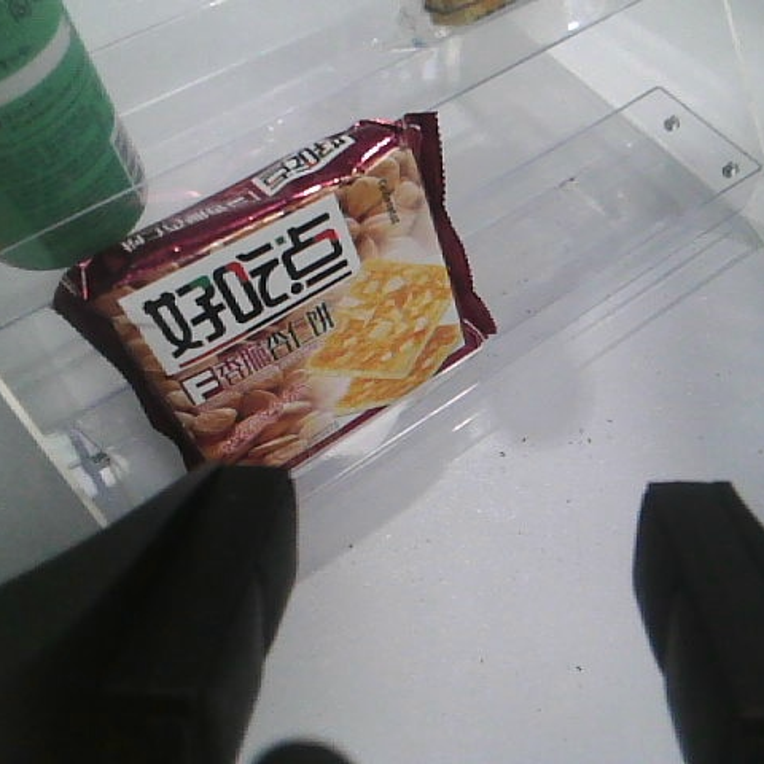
Prompt: In image pixels, stepping by dx = x of the green bottle seen at column 51, row 152 minus x of the red-brown snack packet seen at column 292, row 303 moves you which way, right or left?
Response: Left

Prompt: Going to the red-brown snack packet seen at column 292, row 303 after the green bottle seen at column 51, row 152, would the gripper head left or right?
Response: Right

